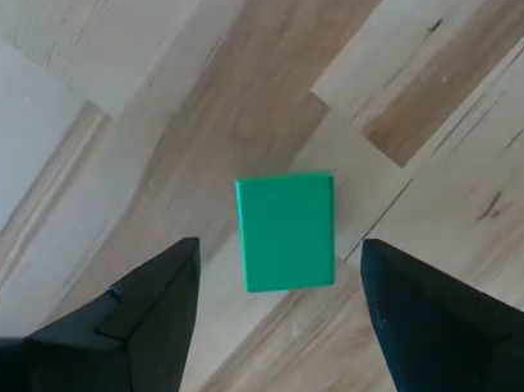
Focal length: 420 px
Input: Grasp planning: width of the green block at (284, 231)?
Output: 3.0 centimetres.
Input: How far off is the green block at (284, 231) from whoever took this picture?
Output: 13.1 centimetres.
